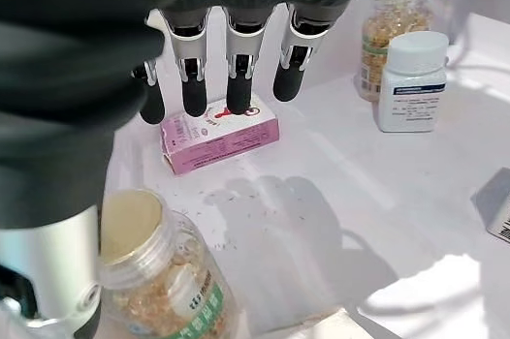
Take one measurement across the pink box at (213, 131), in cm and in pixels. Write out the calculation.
Real size ≈ 10.6 cm
Edges: (163, 149), (270, 111)
Size in the image = √((270 - 163)² + (149 - 111)²) = 114 px
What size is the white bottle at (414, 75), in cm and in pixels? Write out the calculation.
Real size ≈ 7.7 cm
Edges: (405, 132), (421, 31)
Size in the image = √((421 - 405)² + (132 - 31)²) = 102 px
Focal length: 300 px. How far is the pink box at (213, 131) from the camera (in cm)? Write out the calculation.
Distance from the camera = focal length × real size / size in the image = 300 × 10.6 / 114 = 27.9 cm
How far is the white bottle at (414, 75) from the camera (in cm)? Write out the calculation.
Distance from the camera = focal length × real size / size in the image = 300 × 7.7 / 102 = 22.6 cm
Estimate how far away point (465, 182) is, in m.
0.198
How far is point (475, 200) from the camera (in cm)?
18.7
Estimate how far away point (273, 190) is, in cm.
23.8
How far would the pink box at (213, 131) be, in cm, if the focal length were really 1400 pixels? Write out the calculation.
Distance from the camera = focal length × real size / size in the image = 1400 × 10.6 / 114 = 130.2 cm
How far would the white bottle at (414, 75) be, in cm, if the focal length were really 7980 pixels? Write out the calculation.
Distance from the camera = focal length × real size / size in the image = 7980 × 7.7 / 102 = 602.4 cm
